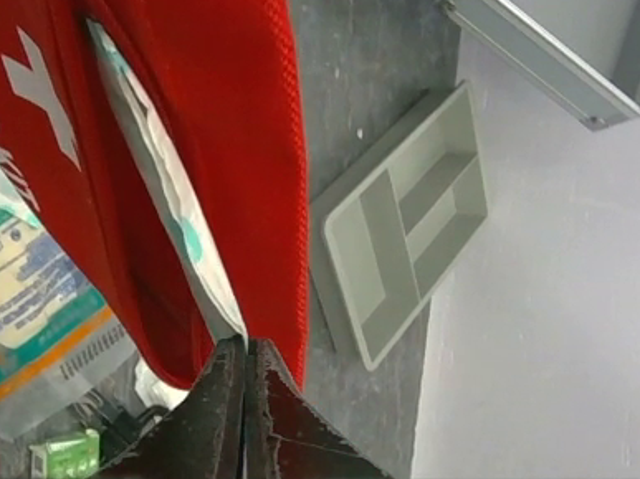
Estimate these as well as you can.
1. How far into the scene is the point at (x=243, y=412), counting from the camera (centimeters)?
Around 10.1 cm.
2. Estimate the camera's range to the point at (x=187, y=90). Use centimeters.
Around 11.2 cm.
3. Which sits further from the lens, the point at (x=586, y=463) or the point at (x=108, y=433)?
The point at (x=586, y=463).
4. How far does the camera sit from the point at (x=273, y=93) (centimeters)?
Around 10.9 cm.
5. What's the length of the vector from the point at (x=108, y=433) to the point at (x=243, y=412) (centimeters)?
Around 32.0 cm.
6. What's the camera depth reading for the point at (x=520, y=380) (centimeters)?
Around 68.5 cm.
